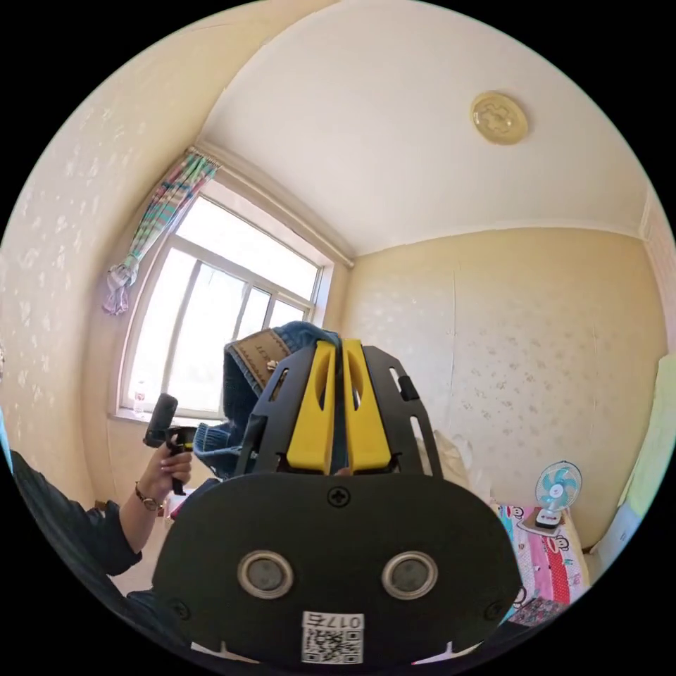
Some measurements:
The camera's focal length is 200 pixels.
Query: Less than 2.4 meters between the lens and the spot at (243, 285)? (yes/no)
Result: yes
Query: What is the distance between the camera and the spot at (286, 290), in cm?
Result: 206.9 centimeters
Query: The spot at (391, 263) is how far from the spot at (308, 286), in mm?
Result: 1036 millimeters
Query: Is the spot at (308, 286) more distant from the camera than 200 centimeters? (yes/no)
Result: yes
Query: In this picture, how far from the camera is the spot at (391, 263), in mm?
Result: 2135 millimeters
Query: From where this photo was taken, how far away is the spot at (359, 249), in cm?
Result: 239.8 centimeters
